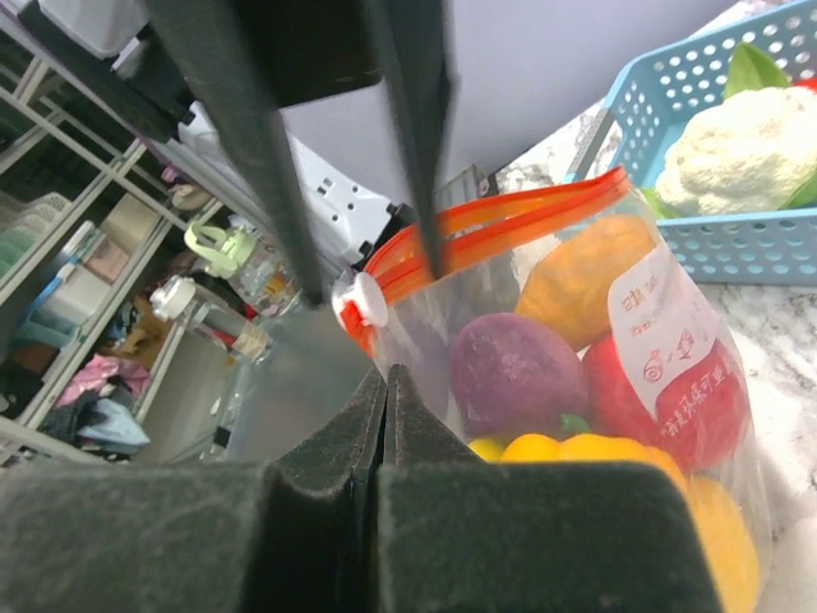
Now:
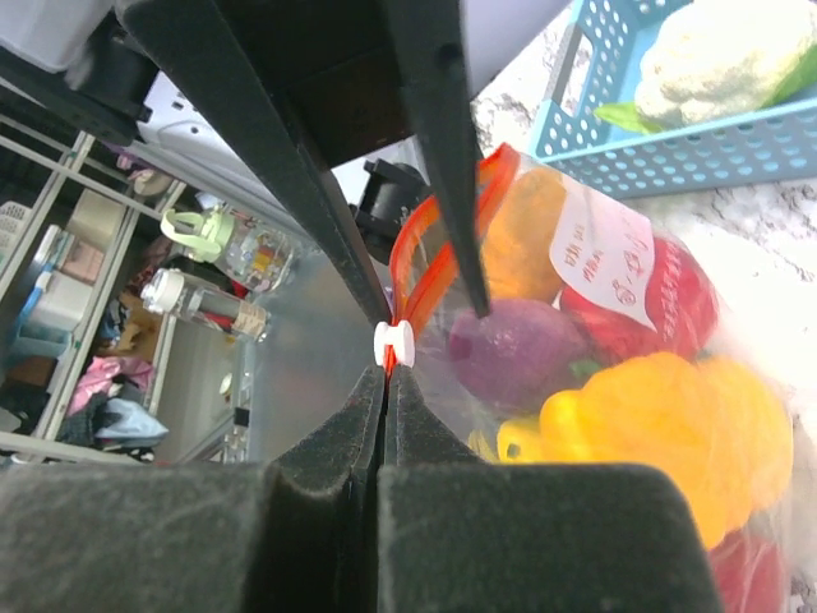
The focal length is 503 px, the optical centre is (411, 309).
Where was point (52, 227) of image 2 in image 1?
[87, 223]
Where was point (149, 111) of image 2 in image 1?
[193, 116]
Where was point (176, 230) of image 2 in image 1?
[198, 242]
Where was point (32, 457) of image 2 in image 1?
[9, 443]
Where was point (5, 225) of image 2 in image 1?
[44, 213]
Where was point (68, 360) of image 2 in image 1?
[69, 353]
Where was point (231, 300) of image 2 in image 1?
[239, 320]
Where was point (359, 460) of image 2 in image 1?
on the gripper
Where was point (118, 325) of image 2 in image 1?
[126, 327]
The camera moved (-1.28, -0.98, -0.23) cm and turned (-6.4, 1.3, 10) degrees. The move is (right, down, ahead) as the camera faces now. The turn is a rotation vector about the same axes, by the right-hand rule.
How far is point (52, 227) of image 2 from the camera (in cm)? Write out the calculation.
Same point in image 1: (87, 223)
Lens distortion: small
Corrected for the turn = (87, 223) rotated by (6.4, -1.3, -10) degrees = (49, 224)
Parallax in x = 49 - 52 = -3 px, too small to triangulate
Depth ≈ 213.4 cm
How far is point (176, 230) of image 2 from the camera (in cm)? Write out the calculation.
Same point in image 1: (198, 242)
Lens distortion: small
Corrected for the turn = (198, 242) rotated by (6.4, -1.3, -10) degrees = (167, 224)
Parallax in x = 167 - 176 = -9 px, too small to triangulate
Depth ≈ 80.0 cm
